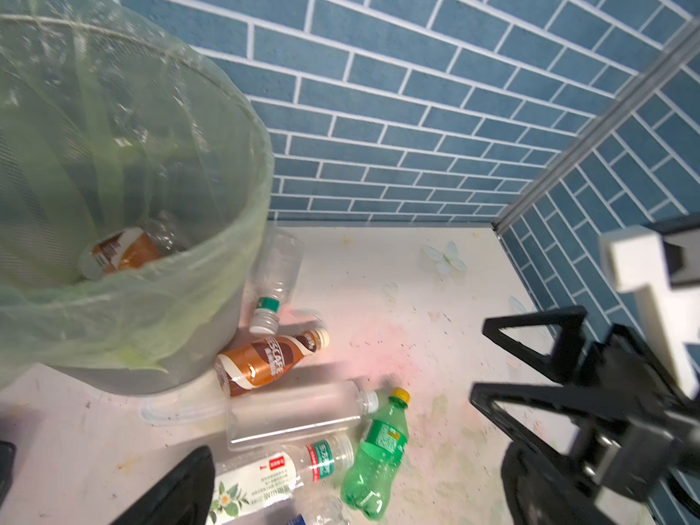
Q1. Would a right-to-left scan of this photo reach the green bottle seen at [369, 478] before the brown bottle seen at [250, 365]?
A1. Yes.

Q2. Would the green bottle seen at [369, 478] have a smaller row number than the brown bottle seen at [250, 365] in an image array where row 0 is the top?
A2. No.

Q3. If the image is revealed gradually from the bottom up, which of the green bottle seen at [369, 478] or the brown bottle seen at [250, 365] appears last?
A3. The brown bottle.

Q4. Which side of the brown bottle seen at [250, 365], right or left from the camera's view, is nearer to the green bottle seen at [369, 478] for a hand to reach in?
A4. Right.

